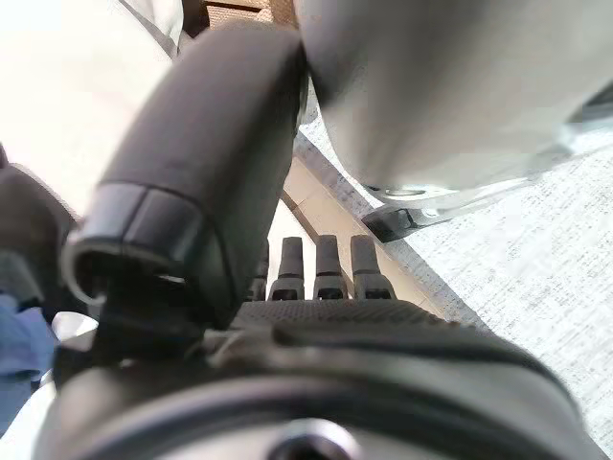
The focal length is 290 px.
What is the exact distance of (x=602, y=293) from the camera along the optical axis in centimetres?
54.9

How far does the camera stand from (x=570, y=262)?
0.570m

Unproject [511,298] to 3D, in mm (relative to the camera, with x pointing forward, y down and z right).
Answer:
(596, 145, 470)

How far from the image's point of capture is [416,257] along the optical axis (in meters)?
0.657

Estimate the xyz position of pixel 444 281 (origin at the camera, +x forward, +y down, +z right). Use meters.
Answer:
(0.639, 0.117, 0.355)

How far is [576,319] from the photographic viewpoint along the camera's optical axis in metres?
0.557

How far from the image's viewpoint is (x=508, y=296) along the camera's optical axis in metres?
0.598

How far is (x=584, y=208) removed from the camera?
1.875ft

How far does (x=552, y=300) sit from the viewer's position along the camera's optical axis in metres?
0.573

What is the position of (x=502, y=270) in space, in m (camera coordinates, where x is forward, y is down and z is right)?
(0.606, 0.089, 0.457)

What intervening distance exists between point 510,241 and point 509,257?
0.106 feet

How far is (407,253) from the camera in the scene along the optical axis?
0.662m

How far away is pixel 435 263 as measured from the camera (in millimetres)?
647
